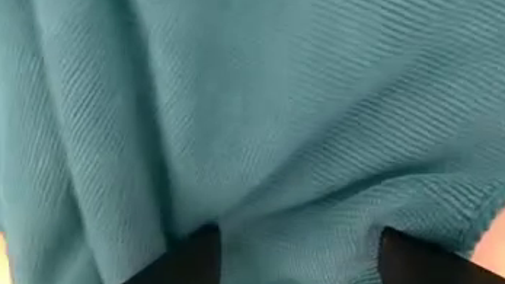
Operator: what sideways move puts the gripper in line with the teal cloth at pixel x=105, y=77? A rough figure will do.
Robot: left 0.04 meters
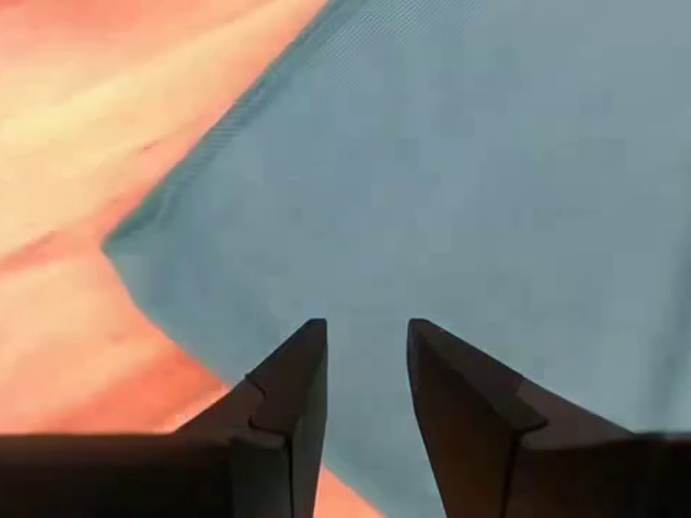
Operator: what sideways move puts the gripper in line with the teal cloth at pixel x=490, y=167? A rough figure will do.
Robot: right 0.05 meters
